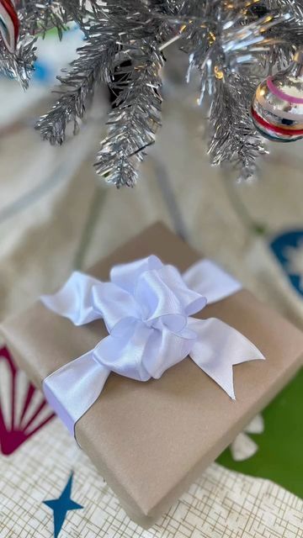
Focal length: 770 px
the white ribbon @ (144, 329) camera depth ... 78.6cm
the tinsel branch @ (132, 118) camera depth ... 73.7cm
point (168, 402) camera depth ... 77.4cm
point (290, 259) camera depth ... 100.6cm
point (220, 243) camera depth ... 103.9cm
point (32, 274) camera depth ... 98.8cm
